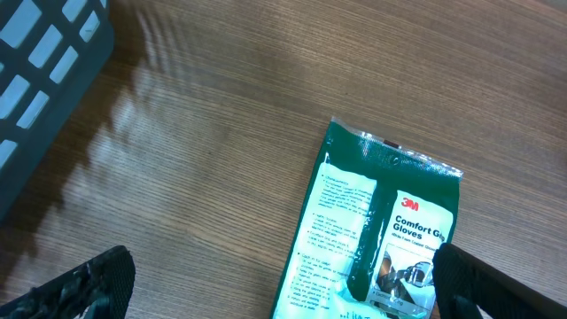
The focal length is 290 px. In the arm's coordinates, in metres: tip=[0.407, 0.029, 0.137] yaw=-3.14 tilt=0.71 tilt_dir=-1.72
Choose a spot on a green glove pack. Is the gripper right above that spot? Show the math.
Green glove pack: pixel (378, 217)
Going straight down, the gripper lands at: (260, 243)
Gap right in the picture ≈ 0.097 m
Gap up in the picture ≈ 0.022 m
Picture right, in the arm's axes = (cos(yaw), sin(yaw)) = (cos(-3.14), sin(-3.14)) = (-1.000, -0.002)
Picture up, in the arm's axes = (-sin(yaw), cos(yaw)) = (0.002, -1.000)
Move = gap right × picture right + gap up × picture up = 0.097 × (-1.000, -0.002) + 0.022 × (0.002, -1.000) = (-0.097, -0.022) m
Goal = tip + move = (0.407, 0.029) + (-0.097, -0.022) = (0.310, 0.007) m
Distance to move = √((-0.097)² + (-0.022)²) = 0.099 m
Lined up (within 0.02 m)? 0.099 ≥ 0.02, so no
